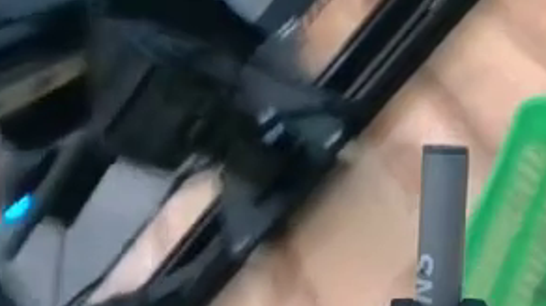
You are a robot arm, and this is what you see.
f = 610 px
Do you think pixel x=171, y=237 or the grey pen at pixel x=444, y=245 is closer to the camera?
grey pen at pixel x=444, y=245
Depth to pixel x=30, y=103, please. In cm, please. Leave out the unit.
23.0
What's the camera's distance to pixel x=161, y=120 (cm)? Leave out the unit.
41.5
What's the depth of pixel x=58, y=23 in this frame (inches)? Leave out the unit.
8.7
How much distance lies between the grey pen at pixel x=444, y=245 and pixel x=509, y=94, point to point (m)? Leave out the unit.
0.284
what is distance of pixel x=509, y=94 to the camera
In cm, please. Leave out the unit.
35.2
